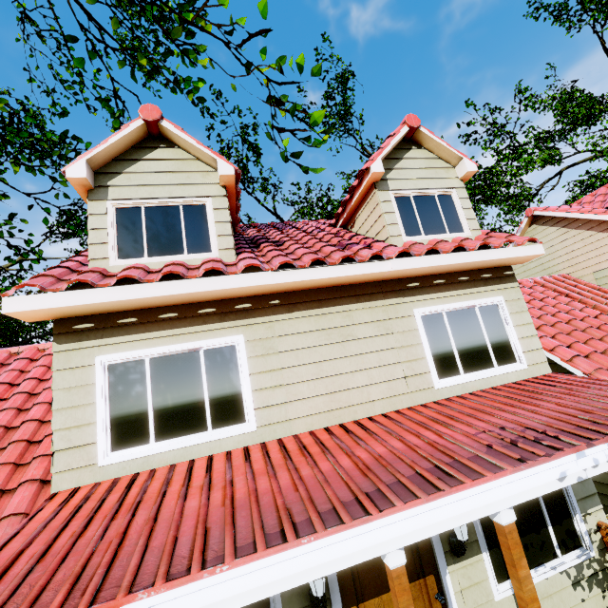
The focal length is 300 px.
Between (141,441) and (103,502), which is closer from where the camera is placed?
(103,502)

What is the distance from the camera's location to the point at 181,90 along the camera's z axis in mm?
7871

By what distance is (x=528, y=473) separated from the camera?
9.43 feet

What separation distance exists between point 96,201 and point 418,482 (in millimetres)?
5756

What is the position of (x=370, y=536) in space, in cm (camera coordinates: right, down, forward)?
(54, 187, 244)

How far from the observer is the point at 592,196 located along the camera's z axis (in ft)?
38.5

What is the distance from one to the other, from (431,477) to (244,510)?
1789mm

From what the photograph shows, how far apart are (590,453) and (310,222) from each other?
26.1 feet

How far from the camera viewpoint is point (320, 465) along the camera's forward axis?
11.4ft

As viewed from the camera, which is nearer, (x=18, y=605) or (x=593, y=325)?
(x=18, y=605)

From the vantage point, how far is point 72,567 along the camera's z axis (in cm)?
240

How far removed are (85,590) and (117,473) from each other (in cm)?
189

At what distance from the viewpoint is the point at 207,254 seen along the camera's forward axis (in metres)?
4.92

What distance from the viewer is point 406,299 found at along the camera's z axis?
5453mm

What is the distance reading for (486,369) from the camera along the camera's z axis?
548cm

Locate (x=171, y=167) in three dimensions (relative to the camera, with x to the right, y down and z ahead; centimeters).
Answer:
(-226, -232, 518)

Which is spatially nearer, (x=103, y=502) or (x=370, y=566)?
(x=103, y=502)

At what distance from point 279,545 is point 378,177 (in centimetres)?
586

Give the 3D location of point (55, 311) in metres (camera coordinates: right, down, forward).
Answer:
(-3.20, 0.09, 3.91)

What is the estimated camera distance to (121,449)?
3.99m

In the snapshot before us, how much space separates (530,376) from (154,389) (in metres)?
6.38

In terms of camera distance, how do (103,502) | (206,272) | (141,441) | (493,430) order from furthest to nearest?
1. (206,272)
2. (141,441)
3. (493,430)
4. (103,502)

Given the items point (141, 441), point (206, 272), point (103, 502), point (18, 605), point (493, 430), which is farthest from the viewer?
point (206, 272)
